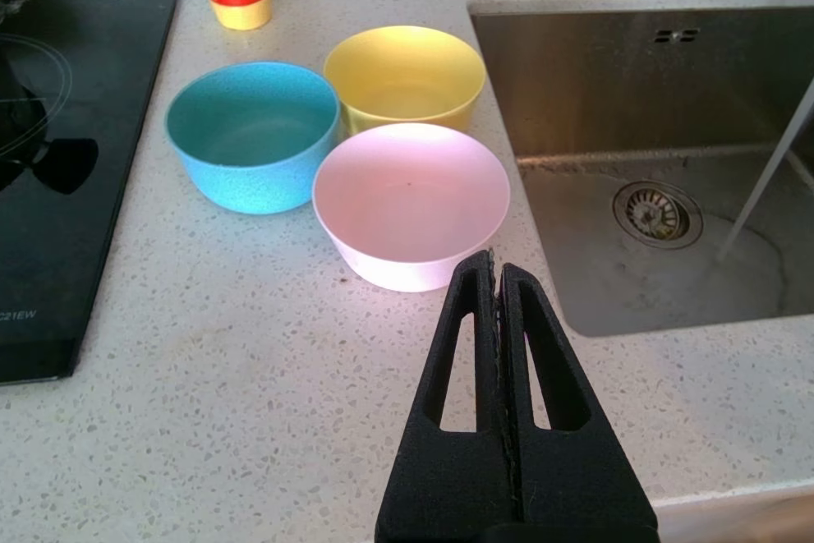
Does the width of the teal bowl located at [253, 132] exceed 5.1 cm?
Yes.

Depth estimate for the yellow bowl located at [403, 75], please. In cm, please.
Close to 45.0 cm.

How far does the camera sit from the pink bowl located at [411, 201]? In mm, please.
373 mm.

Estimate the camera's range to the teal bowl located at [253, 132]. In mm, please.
About 408 mm.

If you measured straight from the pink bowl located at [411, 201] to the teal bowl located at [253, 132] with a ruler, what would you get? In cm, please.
My estimate is 14.1 cm.

